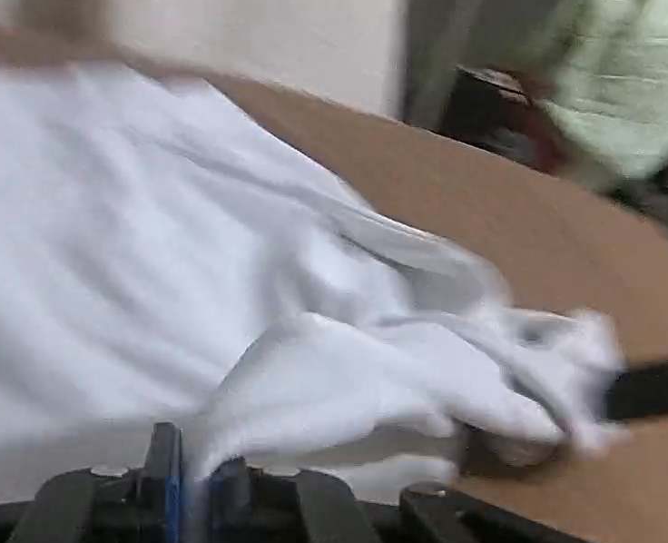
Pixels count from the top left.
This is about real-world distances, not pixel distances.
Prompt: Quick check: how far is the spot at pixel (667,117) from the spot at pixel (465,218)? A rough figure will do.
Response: 79 cm or so.

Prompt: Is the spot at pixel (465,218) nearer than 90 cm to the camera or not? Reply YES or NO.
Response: YES.

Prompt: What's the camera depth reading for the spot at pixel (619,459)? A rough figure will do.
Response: Depth: 46 cm.

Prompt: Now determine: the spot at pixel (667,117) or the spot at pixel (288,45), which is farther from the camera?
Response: Probably the spot at pixel (667,117).

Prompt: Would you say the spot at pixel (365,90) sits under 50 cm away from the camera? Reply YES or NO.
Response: NO.

